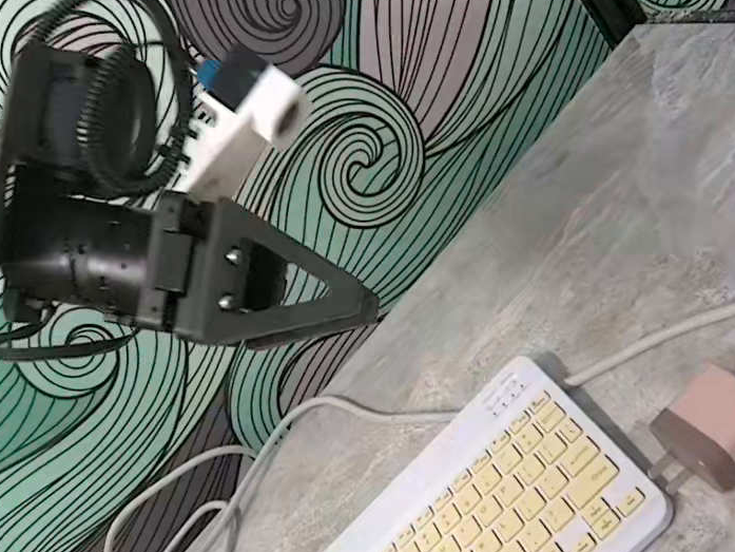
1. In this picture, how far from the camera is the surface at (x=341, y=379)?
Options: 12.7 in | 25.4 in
25.4 in
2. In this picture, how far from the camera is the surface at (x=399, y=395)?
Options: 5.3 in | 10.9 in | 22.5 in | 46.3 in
22.5 in
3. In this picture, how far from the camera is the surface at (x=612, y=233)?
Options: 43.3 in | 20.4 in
20.4 in
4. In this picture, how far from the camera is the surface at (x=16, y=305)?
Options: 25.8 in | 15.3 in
15.3 in
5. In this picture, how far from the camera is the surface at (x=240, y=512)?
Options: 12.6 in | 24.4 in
24.4 in
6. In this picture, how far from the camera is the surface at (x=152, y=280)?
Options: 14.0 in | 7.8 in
14.0 in
